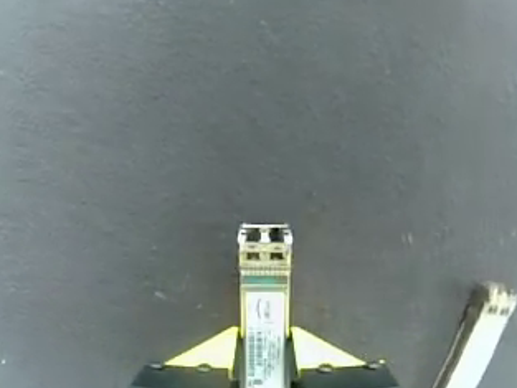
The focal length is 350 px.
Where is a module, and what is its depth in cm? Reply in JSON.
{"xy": [263, 276], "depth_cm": 9.8}
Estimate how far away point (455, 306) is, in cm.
10.2
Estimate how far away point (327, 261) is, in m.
0.102
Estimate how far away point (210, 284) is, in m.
0.104
